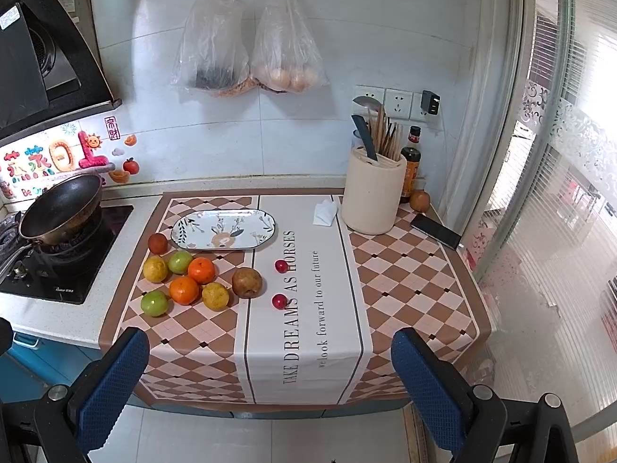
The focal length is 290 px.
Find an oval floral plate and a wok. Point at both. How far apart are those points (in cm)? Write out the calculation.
Oval floral plate: at (218, 228), depth ≈ 78.4 cm
Wok: at (63, 209), depth ≈ 78.4 cm
Gap across the image ≈ 54.9 cm
Depth gap = 78.4 - 78.4 = 0.0 cm
Straight-line distance = sqrt(gap across the image^2 + depth gap^2) = sqrt(54.9^2 + 0.0^2) = 54.9 cm
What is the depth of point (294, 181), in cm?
91.5
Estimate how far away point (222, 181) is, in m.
0.914
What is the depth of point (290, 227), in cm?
78.7
